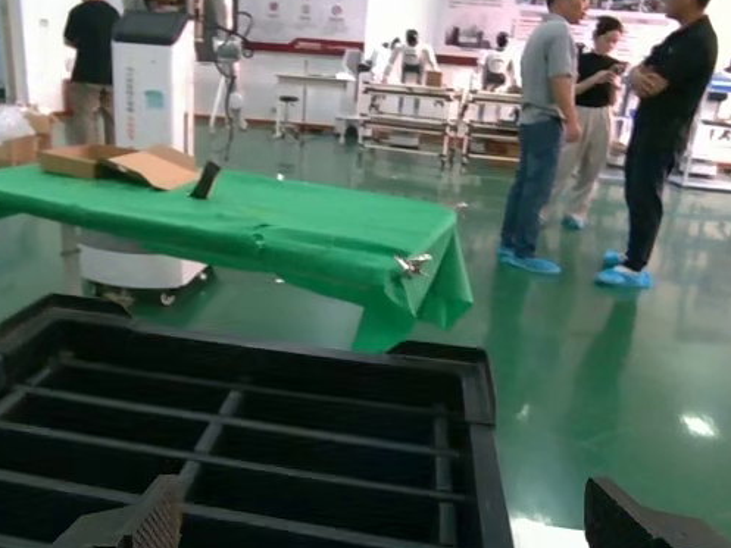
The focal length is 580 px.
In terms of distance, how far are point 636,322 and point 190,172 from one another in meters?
2.178

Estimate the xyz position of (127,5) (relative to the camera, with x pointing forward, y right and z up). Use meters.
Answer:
(2.405, -1.037, 1.173)

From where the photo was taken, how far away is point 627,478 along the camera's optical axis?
5.641ft

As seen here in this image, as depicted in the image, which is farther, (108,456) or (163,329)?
(163,329)

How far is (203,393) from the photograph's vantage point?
0.375 m

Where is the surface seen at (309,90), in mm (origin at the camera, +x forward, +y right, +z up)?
(7060, -696, 2288)

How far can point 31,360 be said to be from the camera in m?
0.377

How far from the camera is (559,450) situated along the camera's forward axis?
181.1 cm

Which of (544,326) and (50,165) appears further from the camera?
(544,326)

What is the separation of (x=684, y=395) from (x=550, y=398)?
1.746 ft

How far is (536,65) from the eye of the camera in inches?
111.18

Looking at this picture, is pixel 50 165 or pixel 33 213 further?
pixel 50 165

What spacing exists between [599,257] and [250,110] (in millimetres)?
5228

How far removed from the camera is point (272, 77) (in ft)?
23.867

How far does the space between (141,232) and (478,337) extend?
1633mm

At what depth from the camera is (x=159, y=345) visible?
0.396 m

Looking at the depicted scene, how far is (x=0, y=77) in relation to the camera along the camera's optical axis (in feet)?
22.452

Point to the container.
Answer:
(249, 410)
